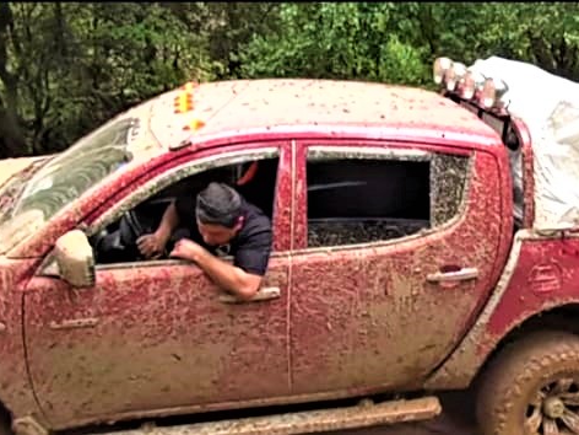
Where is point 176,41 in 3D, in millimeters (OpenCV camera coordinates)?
(-959, -1489, 9100)

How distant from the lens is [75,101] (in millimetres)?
8909

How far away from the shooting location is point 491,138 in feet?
15.5

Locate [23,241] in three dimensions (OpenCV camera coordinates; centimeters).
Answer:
(-108, 10, 440)

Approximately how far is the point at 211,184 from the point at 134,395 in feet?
3.09

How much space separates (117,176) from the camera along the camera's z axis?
14.6ft

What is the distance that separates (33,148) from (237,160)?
458cm

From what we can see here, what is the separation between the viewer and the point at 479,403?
5.03 meters

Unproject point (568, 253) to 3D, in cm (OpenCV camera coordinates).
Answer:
(125, 16, 475)

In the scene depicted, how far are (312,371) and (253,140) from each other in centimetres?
103

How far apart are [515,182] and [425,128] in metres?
0.53

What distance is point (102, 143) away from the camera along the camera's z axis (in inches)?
200

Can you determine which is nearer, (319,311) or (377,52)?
(319,311)

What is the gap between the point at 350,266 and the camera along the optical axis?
4549mm

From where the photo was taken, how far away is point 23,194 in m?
4.98

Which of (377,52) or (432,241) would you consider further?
(377,52)

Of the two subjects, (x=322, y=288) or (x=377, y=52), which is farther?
(x=377, y=52)

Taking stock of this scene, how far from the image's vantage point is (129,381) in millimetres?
4506

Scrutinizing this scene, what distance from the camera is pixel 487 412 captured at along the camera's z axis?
496 cm

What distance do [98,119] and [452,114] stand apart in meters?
4.46

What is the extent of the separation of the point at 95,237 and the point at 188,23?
18.1 feet
